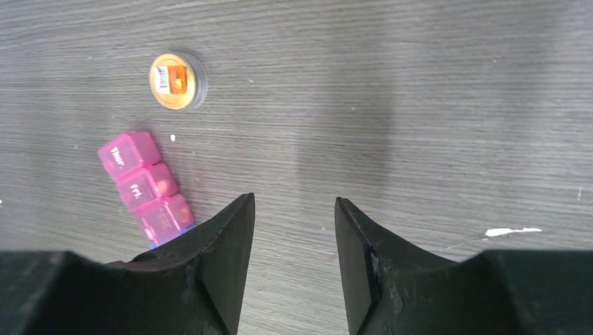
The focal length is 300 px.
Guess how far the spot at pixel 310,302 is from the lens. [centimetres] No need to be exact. I'd estimate 23cm.
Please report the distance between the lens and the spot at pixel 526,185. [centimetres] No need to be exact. About 16cm.
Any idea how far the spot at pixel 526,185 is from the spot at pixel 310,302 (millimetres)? Roughly 164mm.
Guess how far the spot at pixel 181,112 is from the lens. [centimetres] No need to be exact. About 23cm from the camera.
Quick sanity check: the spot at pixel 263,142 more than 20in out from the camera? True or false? false
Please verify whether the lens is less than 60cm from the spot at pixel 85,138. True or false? true
